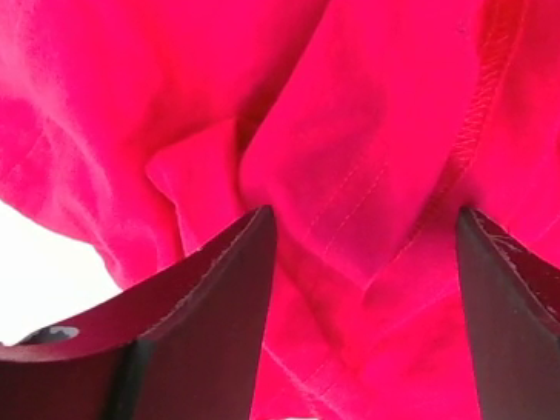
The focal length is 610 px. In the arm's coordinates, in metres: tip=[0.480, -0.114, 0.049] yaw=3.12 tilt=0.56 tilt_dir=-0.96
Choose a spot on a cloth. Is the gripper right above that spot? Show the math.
Cloth: pixel (368, 5)
Spot straight below the gripper: (371, 209)
Gap right in the picture ≈ -0.003 m
Gap up in the picture ≈ 0.050 m
Picture right, in the arm's axes = (cos(yaw), sin(yaw)) = (cos(3.12), sin(3.12)) = (-1.000, 0.022)
Picture up, in the arm's axes = (-sin(yaw), cos(yaw)) = (-0.022, -1.000)
Move = gap right * picture right + gap up * picture up = -0.003 * (-1.000, 0.022) + 0.050 * (-0.022, -1.000) = (0.002, -0.050) m
Target = tip + move = (0.480, -0.114) + (0.002, -0.050) = (0.482, -0.164) m
Distance to move = sqrt(0.002^2 + (-0.050)^2) = 0.050 m
Lined up (within 0.02 m)? 0.050 >= 0.02, so no
